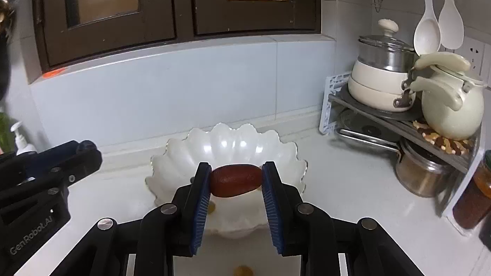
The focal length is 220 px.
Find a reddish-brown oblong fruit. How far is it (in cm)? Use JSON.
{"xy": [235, 180], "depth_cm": 11.1}
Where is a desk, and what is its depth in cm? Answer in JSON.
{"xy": [349, 177], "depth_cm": 40.4}
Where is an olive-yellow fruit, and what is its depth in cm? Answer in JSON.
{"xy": [243, 274], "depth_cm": 22.5}
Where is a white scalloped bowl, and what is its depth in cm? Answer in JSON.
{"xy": [177, 160], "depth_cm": 43.0}
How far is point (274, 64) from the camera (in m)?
0.493
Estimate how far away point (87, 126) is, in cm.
40.5
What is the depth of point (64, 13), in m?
0.344
